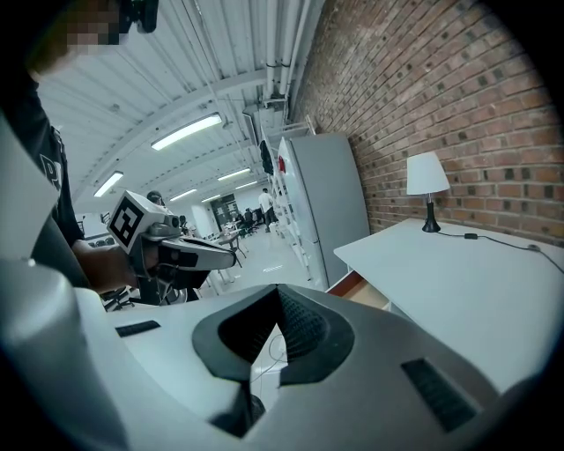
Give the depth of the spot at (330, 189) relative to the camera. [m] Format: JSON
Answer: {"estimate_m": 0.983}
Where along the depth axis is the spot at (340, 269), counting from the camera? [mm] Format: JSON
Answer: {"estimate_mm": 1069}
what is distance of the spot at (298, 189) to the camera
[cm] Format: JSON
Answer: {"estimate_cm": 102.0}
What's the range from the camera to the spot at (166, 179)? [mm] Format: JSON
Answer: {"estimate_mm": 3165}
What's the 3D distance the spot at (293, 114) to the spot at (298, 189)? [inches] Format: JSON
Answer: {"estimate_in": 74.2}
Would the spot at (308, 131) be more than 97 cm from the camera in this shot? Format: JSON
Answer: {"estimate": true}
